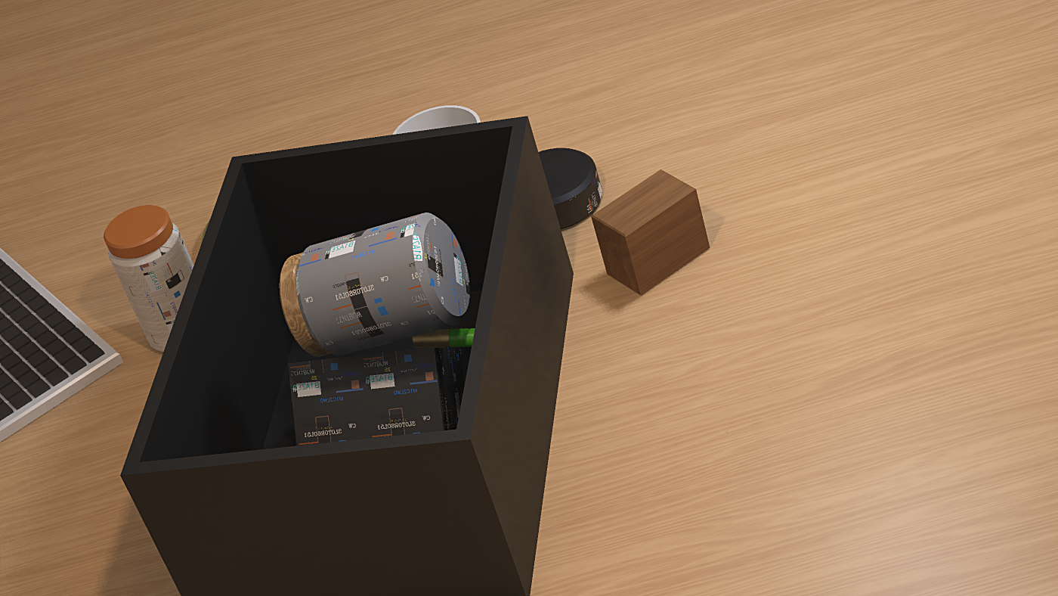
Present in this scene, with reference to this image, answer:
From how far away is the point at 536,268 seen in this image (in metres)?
1.69

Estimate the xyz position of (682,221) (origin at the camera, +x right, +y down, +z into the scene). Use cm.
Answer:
(13.0, -6.5, 177.3)

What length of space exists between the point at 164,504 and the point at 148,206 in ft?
1.33

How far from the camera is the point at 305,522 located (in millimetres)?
1506

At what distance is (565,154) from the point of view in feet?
6.25

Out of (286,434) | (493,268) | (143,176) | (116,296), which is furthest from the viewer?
(143,176)

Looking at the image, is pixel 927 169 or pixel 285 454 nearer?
pixel 285 454

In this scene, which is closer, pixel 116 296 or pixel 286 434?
pixel 286 434

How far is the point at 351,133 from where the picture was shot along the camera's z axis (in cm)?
208.2

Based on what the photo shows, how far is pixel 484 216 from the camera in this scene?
178.0 centimetres

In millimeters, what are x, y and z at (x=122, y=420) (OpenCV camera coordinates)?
(-352, 106, 1819)

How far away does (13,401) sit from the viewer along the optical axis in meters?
1.85

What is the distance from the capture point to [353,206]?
5.864 ft

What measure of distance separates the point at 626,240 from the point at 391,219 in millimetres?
205

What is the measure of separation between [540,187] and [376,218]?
0.501 feet

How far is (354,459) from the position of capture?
145.9 centimetres

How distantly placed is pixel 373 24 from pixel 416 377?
70.1 centimetres
